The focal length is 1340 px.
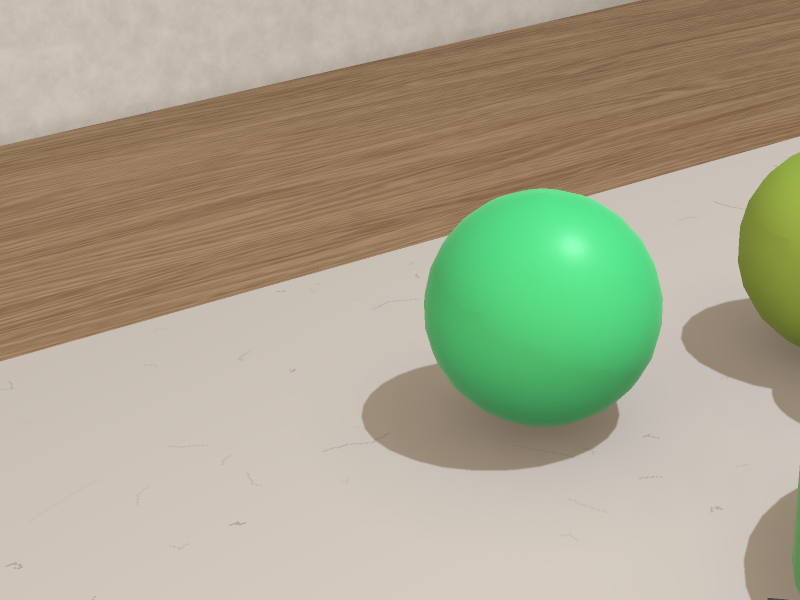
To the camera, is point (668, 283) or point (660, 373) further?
point (668, 283)

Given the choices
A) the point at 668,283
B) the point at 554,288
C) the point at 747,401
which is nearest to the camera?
the point at 554,288

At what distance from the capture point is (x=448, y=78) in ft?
11.97

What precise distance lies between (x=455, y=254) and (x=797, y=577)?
0.10 meters

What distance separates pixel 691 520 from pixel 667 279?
132 millimetres

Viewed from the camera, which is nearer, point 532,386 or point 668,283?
point 532,386

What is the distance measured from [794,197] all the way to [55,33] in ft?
10.28

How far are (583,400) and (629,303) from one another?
25 millimetres

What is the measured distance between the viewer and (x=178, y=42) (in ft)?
11.38

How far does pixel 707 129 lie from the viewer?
3.10m

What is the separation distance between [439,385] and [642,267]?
69 mm

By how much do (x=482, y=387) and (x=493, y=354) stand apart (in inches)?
0.42

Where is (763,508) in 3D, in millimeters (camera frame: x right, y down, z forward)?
(78, 45, 288)

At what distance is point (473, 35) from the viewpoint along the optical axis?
13.379 ft

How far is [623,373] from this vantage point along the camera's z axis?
0.30 meters

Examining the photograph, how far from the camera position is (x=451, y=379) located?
31.5 centimetres

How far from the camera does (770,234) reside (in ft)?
1.09

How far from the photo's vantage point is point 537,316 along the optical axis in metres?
0.29

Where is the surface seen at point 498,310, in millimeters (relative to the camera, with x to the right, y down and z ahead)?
(22, 2, 295)

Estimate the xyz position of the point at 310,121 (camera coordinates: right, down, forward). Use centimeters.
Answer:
(-22.3, -44.4, 332.2)

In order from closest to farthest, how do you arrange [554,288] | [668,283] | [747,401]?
[554,288] < [747,401] < [668,283]

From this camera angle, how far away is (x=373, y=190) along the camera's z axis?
9.237 feet
